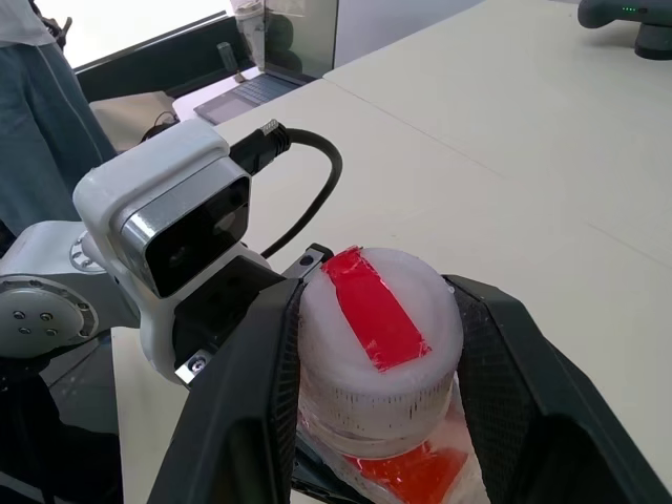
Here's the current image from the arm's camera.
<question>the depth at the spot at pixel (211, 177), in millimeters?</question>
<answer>128 mm</answer>
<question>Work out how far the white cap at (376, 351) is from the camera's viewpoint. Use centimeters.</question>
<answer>8.0 cm</answer>
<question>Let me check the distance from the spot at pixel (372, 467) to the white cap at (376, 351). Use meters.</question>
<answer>0.040 m</answer>
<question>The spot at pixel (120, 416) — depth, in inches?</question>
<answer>12.5 in</answer>
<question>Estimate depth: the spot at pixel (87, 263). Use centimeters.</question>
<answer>20.7 cm</answer>
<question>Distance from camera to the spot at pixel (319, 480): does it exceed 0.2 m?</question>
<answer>no</answer>
